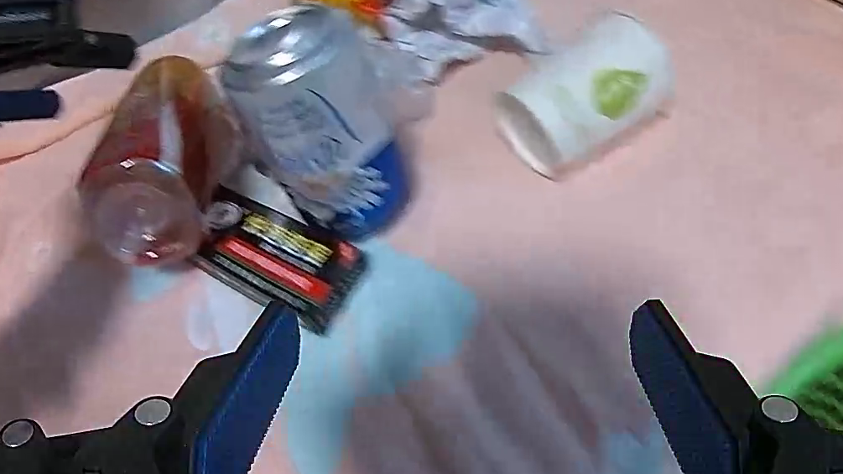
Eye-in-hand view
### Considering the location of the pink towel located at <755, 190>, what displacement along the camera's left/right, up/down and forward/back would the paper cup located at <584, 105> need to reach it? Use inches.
Right 4.0 inches, down 1.7 inches and forward 0.2 inches.

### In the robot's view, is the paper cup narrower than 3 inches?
Yes.

